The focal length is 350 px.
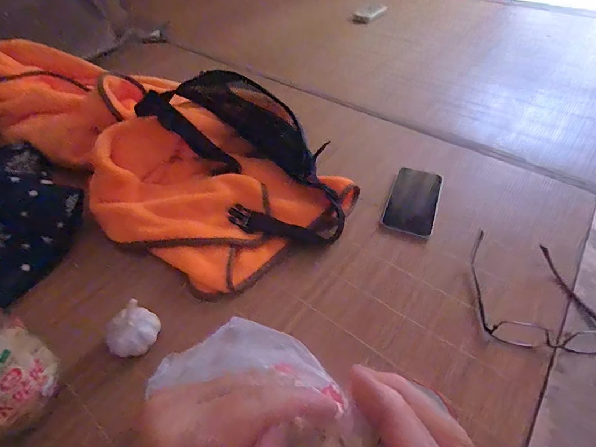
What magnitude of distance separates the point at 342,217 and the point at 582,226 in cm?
34.7

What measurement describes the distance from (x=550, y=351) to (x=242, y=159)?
47.2 centimetres

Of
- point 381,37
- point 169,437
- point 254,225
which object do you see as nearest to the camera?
point 169,437

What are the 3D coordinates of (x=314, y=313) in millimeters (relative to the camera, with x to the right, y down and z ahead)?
(19, 109, 427)

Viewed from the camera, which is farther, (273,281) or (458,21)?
(458,21)

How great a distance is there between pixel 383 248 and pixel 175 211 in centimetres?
29.8

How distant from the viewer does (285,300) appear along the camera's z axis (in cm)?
43.4

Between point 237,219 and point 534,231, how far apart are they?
0.420 meters

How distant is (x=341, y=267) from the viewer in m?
0.469

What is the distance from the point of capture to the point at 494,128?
70.5 centimetres

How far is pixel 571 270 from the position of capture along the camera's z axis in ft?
1.571

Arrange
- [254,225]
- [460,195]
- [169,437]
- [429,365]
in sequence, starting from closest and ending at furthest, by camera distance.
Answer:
[169,437], [429,365], [254,225], [460,195]

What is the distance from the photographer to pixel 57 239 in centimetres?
48.6

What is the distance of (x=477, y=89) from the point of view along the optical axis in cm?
83.2

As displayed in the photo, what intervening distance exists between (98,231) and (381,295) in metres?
0.402

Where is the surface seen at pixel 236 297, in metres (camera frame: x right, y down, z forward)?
(-0.077, 0.092, 0.431)

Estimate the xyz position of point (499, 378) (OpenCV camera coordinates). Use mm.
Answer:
(207, 160, 375)

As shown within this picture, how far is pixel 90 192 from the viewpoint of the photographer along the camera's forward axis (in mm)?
497

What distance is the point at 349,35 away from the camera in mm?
1078

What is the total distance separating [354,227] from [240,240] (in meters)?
0.167

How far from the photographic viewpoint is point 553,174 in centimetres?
60.1

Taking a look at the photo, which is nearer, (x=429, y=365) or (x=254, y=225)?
(x=429, y=365)

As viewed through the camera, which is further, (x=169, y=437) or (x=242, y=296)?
(x=242, y=296)
